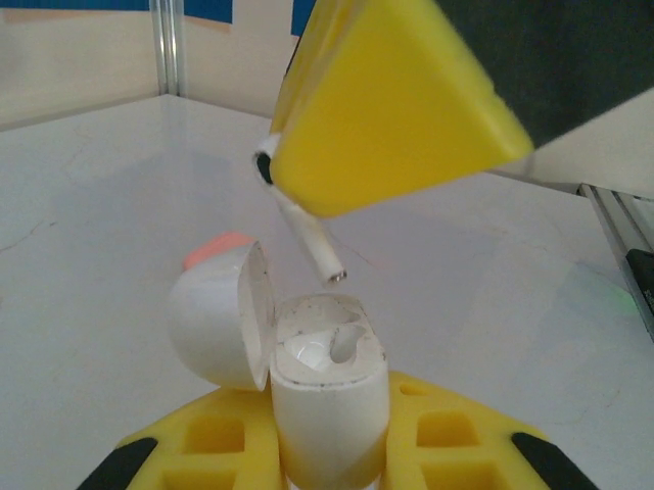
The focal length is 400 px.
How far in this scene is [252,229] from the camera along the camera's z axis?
0.37 meters

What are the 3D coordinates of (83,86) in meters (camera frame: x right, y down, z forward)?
(-0.369, -0.239, 0.601)

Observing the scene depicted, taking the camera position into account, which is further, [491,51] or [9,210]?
[9,210]

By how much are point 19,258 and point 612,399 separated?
1.371 ft

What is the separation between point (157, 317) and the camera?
10.27 inches

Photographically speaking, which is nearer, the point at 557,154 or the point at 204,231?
the point at 204,231

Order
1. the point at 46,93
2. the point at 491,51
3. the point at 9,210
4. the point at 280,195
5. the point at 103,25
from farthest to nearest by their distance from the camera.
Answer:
the point at 103,25
the point at 46,93
the point at 9,210
the point at 280,195
the point at 491,51

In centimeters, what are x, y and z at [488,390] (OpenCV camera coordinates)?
(9.9, 9.0, 24.5)

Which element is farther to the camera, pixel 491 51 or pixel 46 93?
pixel 46 93

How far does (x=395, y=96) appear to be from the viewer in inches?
2.24

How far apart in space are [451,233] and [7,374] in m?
0.37

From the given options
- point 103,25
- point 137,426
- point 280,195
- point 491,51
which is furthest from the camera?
point 103,25

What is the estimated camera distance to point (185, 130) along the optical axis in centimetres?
57.3

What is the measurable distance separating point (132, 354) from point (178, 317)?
19.9cm

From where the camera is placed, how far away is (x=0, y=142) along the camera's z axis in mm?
458

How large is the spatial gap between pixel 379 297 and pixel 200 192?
0.737 ft

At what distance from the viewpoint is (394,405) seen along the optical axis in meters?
0.07

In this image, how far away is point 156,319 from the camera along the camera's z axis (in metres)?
0.26

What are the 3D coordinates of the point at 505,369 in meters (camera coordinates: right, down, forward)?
(0.116, 0.082, 0.262)

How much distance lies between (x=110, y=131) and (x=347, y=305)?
561 mm

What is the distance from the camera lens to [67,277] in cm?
28.3

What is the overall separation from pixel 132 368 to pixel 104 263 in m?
0.11

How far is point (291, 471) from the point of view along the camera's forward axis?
6.5cm
